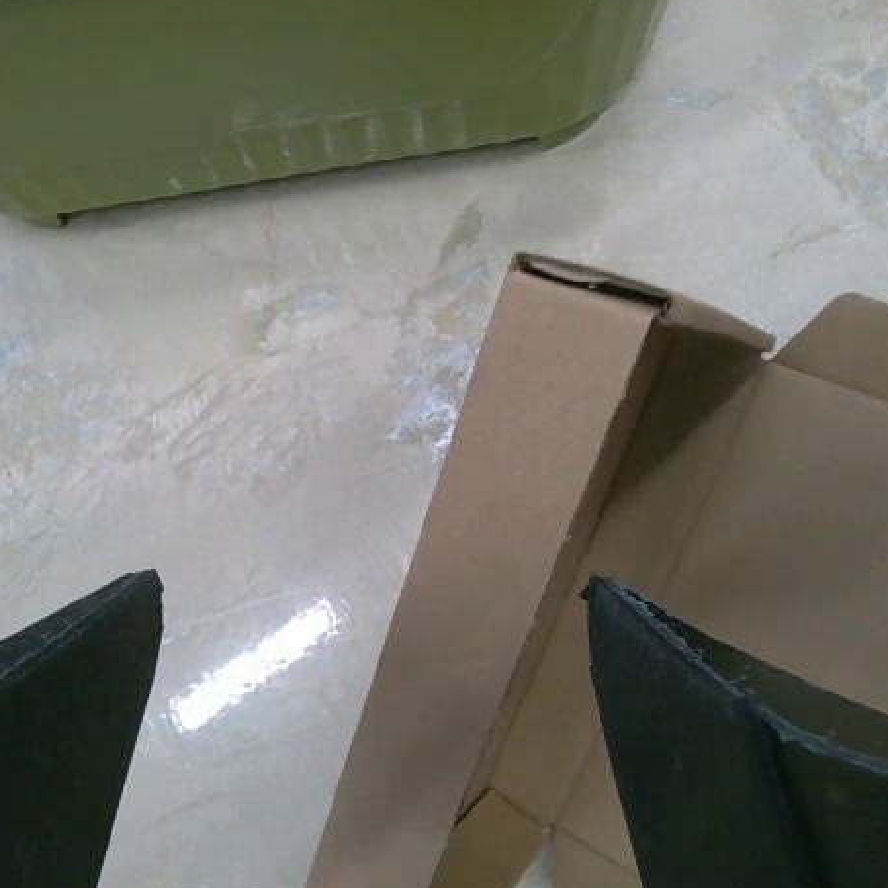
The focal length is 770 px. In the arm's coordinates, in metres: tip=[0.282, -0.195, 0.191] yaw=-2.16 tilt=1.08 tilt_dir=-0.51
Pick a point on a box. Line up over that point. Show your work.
Box: pixel (799, 497)
Going straight down, the gripper lands at: (451, 620)
Offset right in the picture ≈ 0.119 m
Offset up in the picture ≈ 0.036 m
Picture right, in the arm's axes = (cos(yaw), sin(yaw)) = (cos(-2.16), sin(-2.16)) = (-0.556, -0.831)
Picture up, in the arm's axes = (-sin(yaw), cos(yaw)) = (0.831, -0.556)
Move = offset right × picture right + offset up × picture up = 0.119 × (-0.556, -0.831) + 0.036 × (0.831, -0.556) = (-0.036, -0.119) m
Goal = tip + move = (0.282, -0.195) + (-0.036, -0.119) = (0.246, -0.314) m
Length of the move = √((-0.036)² + (-0.119)²) = 0.124 m
Lined up before moving (within 0.02 m)? 0.124 ≥ 0.02, so no
